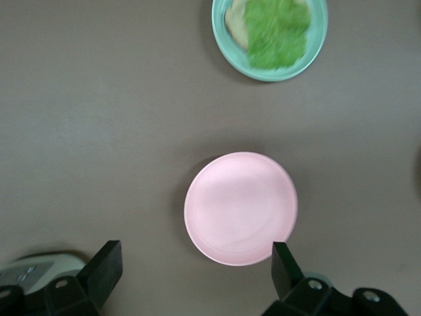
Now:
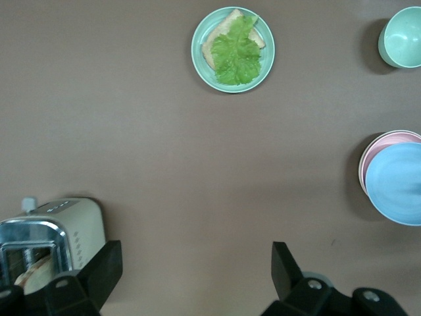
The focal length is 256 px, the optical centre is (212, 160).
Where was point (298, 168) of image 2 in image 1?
[357, 178]
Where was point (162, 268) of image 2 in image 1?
out of view
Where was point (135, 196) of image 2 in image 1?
[139, 240]
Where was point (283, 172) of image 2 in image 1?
[339, 184]
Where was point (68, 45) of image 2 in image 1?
[10, 14]
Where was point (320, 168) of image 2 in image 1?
[383, 175]
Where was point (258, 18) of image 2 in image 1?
out of view
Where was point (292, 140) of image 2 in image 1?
[348, 141]
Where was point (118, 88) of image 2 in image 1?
[101, 81]
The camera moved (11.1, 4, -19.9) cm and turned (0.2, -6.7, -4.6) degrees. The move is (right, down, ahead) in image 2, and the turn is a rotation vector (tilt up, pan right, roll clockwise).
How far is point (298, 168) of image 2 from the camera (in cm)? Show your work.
In image 1: (357, 178)
Lens distortion: small
Without the rotation = (357, 178) rotated by (-0.2, 6.7, 4.6) degrees = (397, 194)
Disparity in x = 397 - 298 = 99 px
Pixels from centre = 397 - 212 = 185 px
Depth = (focal length · move right - pixels from centre · move ahead) / disparity = (256 · 11.1 - 185 · (-19.9)) / 99 = (2841.6 - (-3681.5)) / 99 = 6523.1 / 99 = 65.9 cm
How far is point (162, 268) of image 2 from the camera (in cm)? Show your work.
In image 1: out of view, so can't triangulate
Depth by eye ≈ 67.3 cm
